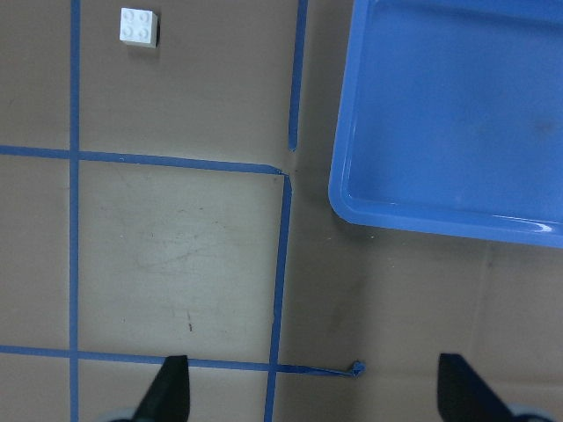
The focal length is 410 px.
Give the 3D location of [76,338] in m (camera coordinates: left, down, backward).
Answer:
(0.249, 0.152, -0.491)

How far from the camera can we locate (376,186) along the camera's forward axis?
466 millimetres

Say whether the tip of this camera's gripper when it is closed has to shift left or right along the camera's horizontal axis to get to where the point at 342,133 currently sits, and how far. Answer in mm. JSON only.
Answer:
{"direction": "right", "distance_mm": 49}

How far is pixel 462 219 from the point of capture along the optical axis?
0.454m

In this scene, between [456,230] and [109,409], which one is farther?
[109,409]

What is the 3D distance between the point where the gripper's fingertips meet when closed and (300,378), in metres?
0.372

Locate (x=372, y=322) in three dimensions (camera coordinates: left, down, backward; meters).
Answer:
(-0.107, 0.132, -0.491)

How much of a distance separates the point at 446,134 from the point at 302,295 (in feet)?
0.814

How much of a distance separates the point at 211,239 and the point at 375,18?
30.3cm

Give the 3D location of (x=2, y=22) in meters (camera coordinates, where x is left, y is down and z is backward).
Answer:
(0.302, -0.205, -0.435)

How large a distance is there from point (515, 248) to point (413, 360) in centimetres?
18.1

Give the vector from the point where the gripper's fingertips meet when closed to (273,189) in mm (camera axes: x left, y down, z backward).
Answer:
(25, -84, -306)

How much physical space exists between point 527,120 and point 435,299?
229 mm

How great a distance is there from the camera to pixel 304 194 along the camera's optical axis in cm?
46.7

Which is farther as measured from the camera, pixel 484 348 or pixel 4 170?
pixel 484 348

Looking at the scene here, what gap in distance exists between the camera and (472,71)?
44.7 cm

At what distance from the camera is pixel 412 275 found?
1.585 feet

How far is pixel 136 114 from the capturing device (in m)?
0.452

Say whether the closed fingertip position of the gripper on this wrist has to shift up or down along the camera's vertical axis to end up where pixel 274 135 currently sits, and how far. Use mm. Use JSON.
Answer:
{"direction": "up", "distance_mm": 144}

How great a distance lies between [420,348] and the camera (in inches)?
19.58

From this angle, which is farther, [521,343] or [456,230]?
[521,343]

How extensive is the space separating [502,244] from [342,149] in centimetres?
22.7

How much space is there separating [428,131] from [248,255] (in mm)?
249

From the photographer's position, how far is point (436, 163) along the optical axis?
46.2cm

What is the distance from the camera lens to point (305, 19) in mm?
439
